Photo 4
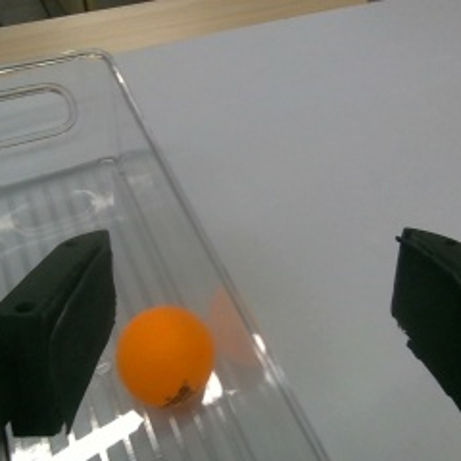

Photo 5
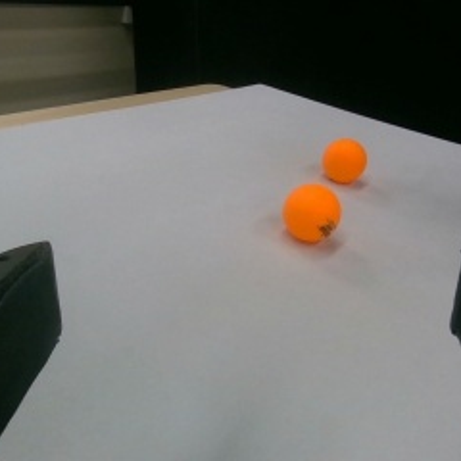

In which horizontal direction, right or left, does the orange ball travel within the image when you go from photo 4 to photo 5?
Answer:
Right.
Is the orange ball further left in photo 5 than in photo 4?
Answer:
No.
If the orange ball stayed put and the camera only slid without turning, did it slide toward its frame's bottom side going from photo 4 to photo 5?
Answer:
Yes.
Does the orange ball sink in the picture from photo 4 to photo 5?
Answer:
No.
